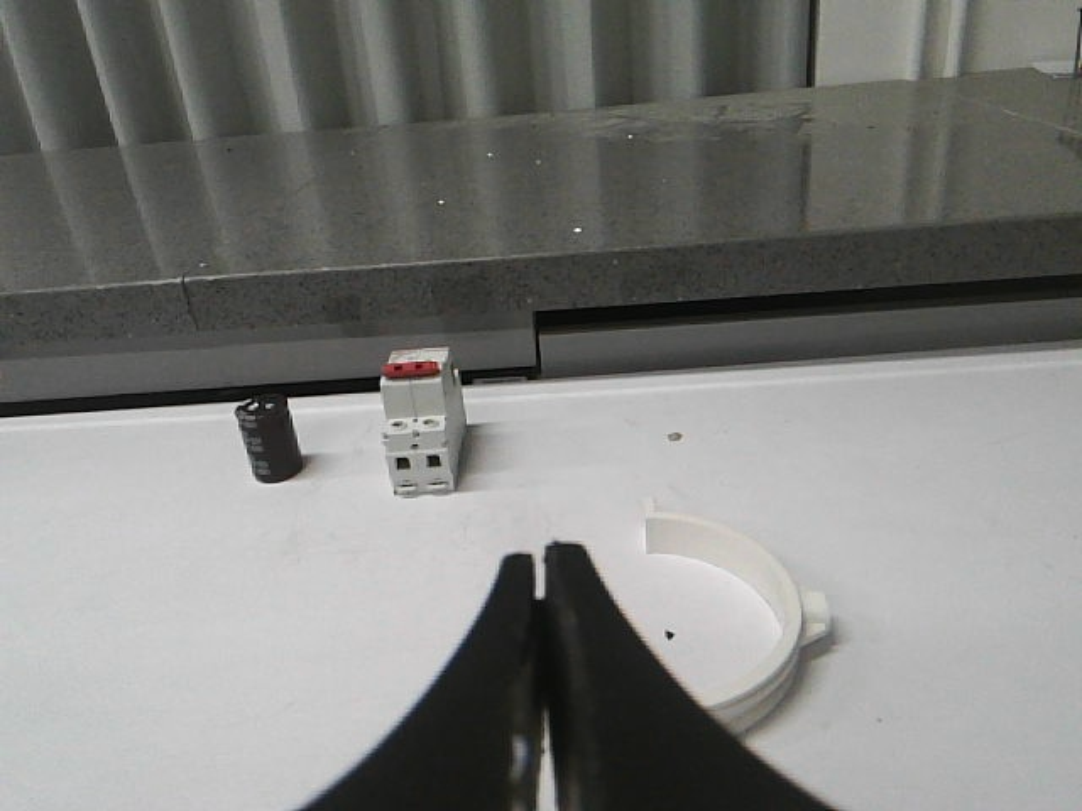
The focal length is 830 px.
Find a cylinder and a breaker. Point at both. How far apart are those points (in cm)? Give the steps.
Cylinder: pixel (264, 421), depth: about 48.7 cm
Breaker: pixel (418, 384), depth: about 46.3 cm
Offset across the image: about 9.5 cm
Depth offset = 48.7 - 46.3 = 2.4 cm
Distance = sqrt(offset across the image^2 + depth offset^2) = sqrt(9.5^2 + 2.4^2) = 9.8 cm
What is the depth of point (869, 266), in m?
0.537
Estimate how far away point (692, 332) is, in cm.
57.9
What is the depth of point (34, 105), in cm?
107.9
